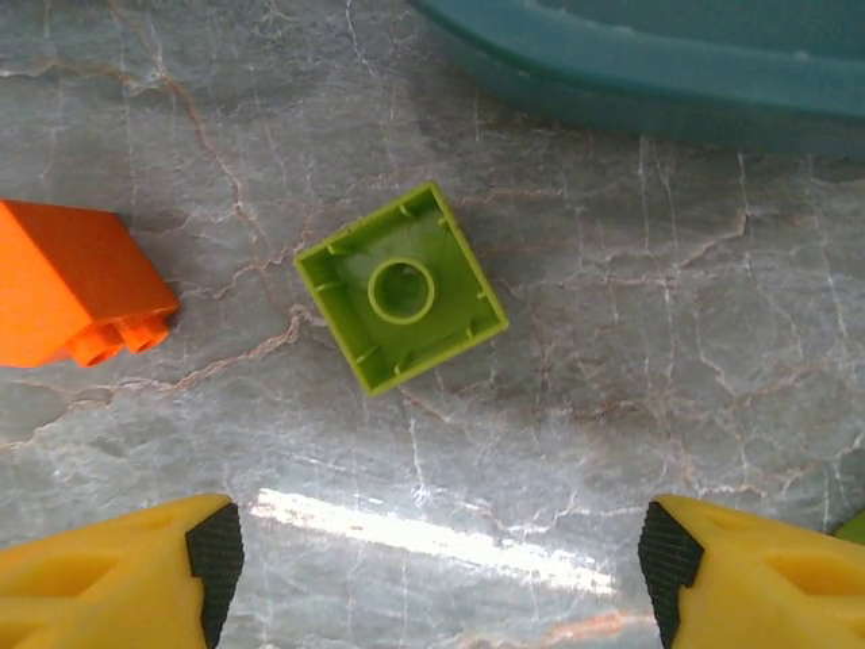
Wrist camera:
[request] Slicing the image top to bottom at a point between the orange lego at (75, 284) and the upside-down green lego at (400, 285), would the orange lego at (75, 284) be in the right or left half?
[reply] left
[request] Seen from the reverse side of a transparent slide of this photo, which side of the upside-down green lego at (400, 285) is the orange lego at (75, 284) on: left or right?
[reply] right
